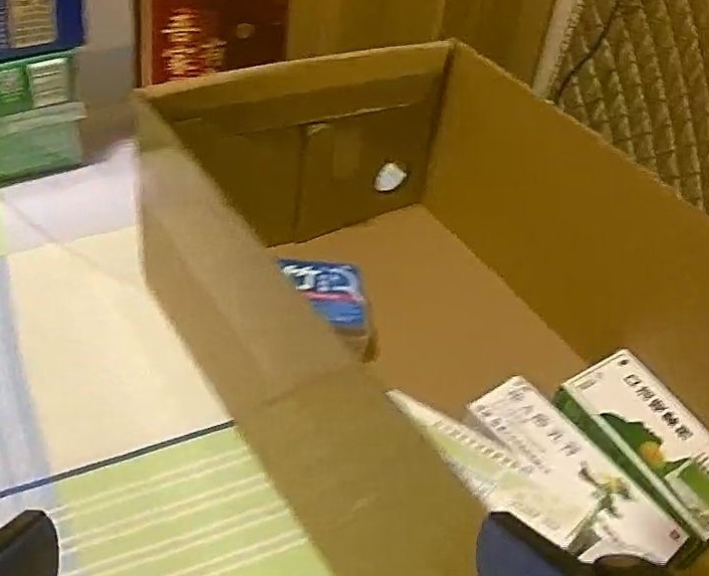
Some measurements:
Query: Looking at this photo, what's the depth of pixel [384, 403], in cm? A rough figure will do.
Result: Around 22 centimeters.
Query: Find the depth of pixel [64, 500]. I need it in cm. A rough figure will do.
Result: The depth is 32 centimeters.
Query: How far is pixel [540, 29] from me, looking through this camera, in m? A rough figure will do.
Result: About 0.97 meters.
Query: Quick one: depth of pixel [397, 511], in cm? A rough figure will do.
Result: Close to 24 centimeters.
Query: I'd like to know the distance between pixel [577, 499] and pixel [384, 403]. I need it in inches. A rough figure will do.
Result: Looks like 5 inches.
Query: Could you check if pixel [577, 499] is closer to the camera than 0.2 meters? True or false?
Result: False.
